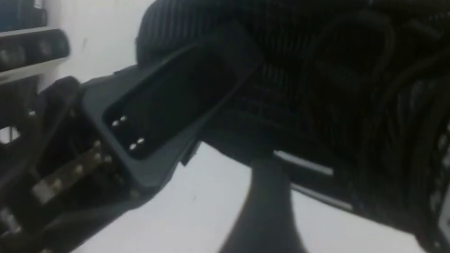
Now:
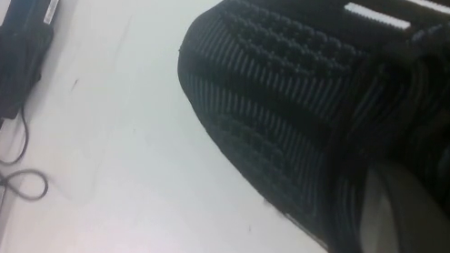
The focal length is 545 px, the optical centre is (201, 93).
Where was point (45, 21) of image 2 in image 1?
[36, 6]
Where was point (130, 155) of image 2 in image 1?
hidden
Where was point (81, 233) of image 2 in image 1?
hidden
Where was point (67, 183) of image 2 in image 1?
hidden
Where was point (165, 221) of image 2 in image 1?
hidden
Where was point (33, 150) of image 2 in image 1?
hidden
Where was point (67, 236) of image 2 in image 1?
hidden
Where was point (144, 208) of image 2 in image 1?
hidden
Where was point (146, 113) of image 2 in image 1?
hidden
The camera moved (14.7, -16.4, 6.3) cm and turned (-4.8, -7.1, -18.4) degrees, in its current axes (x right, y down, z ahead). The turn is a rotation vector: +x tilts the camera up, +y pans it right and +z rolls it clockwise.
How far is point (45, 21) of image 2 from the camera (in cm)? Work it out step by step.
In image 1: (36, 6)
Lens distortion: small
With the camera's turn undone = (36, 6) rotated by (4.8, 7.1, 18.4) degrees = (146, -75)
Shift in x = 146 - 45 = 101 px
Pixels from centre = 146 - 201 = -55 px
Depth = (focal length * move right - pixels from centre * move ahead) / shift = (545 * 14.7 - (-55) * 6.3) / 101 = (8011.5 - (-346.5)) / 101 = 8358 / 101 = 82.8 cm
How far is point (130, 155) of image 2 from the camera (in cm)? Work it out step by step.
In image 1: hidden, so can't triangulate
Estimated depth ≈ 63.4 cm
